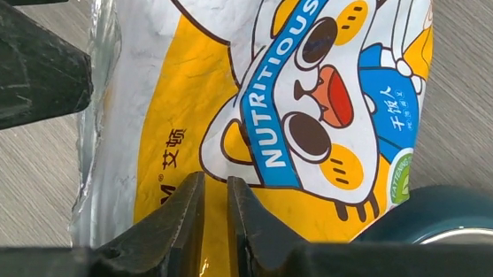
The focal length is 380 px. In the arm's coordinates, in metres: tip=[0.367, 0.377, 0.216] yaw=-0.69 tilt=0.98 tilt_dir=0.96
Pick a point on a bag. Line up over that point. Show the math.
Bag: pixel (260, 32)
Where the gripper would land: (213, 182)
Gap right in the picture ≈ 0.020 m
Gap up in the picture ≈ 0.058 m
Picture right, in the arm's axes = (cos(yaw), sin(yaw)) = (cos(-0.69), sin(-0.69)) = (0.771, -0.637)
Picture up, in the arm's axes = (-sin(yaw), cos(yaw)) = (0.637, 0.771)
Move = gap right · picture right + gap up · picture up = 0.020 · (0.771, -0.637) + 0.058 · (0.637, 0.771) = (0.052, 0.032) m
New position = tip + move = (0.367, 0.377) + (0.052, 0.032) = (0.419, 0.409) m
Distance to move = √(0.052² + 0.032²) = 0.061 m
Lined up before the move (within 0.02 m)? 0.061 ≥ 0.02, so no
